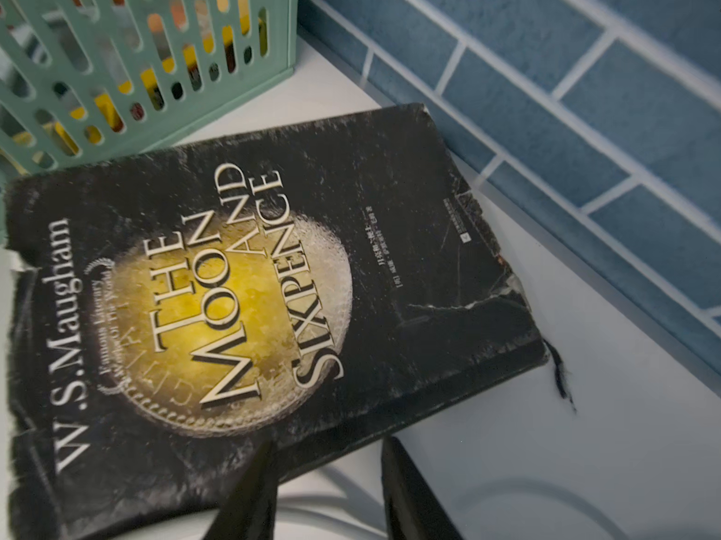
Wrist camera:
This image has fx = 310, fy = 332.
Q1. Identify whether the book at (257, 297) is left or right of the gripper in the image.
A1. Left

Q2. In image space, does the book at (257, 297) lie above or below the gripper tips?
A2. Above

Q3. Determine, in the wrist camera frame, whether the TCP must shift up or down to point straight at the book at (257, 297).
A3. Up

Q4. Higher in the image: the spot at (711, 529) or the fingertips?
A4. The fingertips

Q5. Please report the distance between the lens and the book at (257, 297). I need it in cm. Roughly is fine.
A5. 14 centimetres

